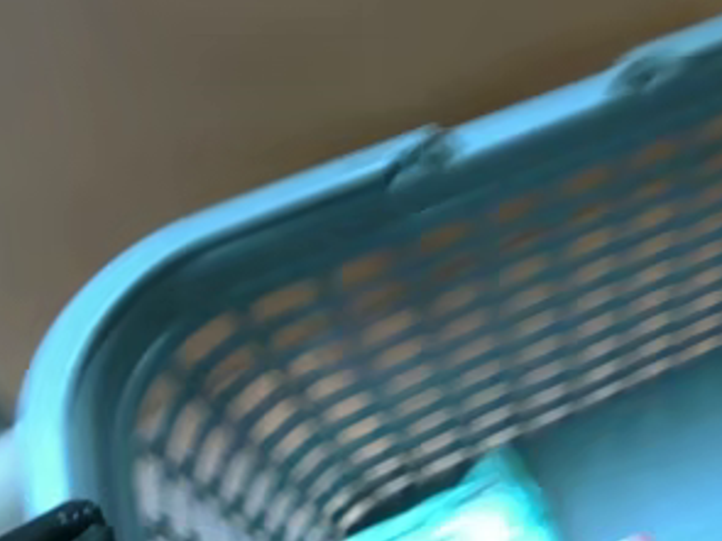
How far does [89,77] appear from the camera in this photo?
436 mm

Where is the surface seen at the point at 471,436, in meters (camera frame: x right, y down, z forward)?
(0.066, 0.099, 0.468)

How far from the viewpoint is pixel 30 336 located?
527mm

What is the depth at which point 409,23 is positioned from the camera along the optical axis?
0.473 meters

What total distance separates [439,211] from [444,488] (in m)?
0.209

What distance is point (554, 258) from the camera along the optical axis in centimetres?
38.0

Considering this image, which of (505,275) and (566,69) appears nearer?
(505,275)

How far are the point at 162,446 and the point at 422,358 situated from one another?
0.133 meters

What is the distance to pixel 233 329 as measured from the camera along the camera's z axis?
13.88 inches

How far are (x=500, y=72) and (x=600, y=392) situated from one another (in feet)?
0.718

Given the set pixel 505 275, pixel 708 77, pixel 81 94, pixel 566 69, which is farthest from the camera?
pixel 566 69

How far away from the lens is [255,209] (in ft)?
1.084

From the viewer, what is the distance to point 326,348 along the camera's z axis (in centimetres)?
37.9

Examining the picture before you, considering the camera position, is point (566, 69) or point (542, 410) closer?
point (542, 410)

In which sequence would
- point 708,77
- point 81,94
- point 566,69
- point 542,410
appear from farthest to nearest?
1. point 566,69
2. point 542,410
3. point 81,94
4. point 708,77

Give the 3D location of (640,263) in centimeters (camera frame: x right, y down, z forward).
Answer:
(14.7, -0.4, 40.0)

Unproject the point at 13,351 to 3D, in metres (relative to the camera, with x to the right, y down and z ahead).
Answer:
(-0.209, 0.050, 0.530)

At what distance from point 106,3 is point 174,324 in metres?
0.178

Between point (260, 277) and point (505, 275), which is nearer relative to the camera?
point (260, 277)

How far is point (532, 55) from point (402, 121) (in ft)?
0.322

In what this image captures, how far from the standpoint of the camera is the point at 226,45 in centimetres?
44.7

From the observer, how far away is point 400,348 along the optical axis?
0.395 meters

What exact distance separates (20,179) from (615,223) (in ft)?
1.040
